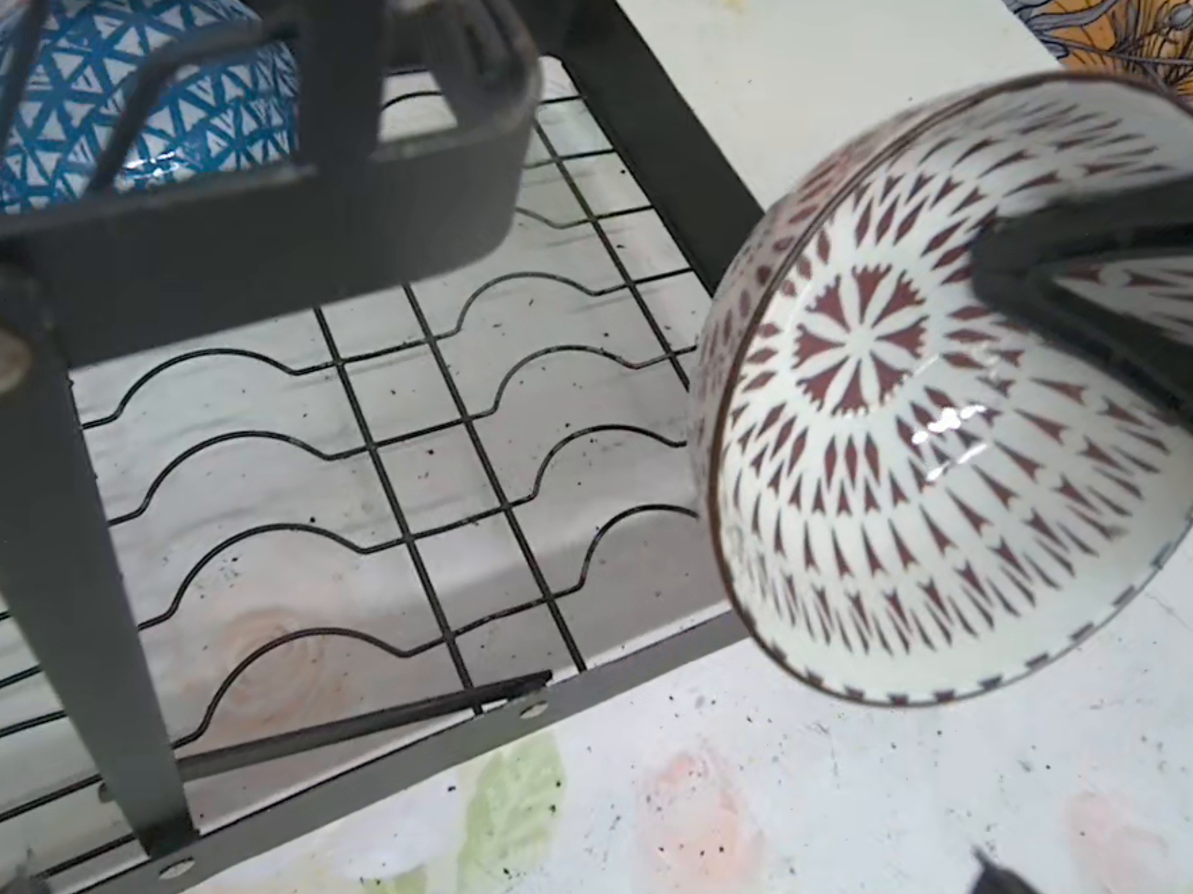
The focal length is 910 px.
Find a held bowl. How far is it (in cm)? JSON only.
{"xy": [909, 474], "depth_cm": 21.7}
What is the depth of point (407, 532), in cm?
31.0
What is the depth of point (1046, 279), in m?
0.189
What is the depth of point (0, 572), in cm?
9.6
